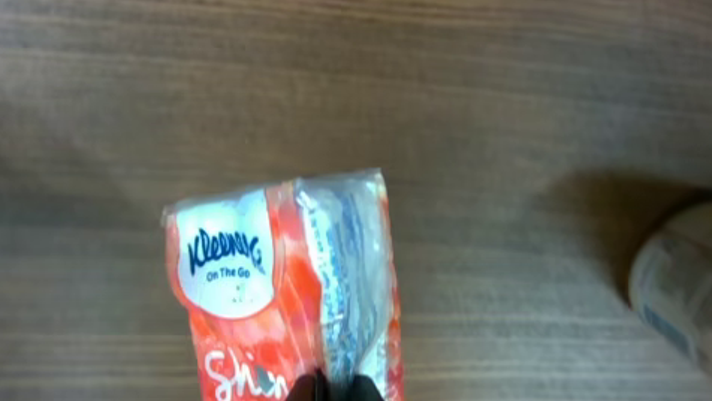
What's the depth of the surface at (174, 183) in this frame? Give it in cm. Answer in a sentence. The surface at (174, 183) sits 18.0 cm from the camera.
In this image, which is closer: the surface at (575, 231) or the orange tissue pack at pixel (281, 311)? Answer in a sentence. Of the orange tissue pack at pixel (281, 311) and the surface at (575, 231), the one nearer the lens is the orange tissue pack at pixel (281, 311).
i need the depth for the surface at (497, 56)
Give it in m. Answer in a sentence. The estimated depth of the surface at (497, 56) from the camera is 0.181 m.
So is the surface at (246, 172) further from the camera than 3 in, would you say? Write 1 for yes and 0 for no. 1
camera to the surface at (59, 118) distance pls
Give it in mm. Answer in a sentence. Seen from the camera, the surface at (59, 118) lies at a depth of 167 mm.
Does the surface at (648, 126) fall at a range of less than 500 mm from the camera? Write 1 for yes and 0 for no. 1
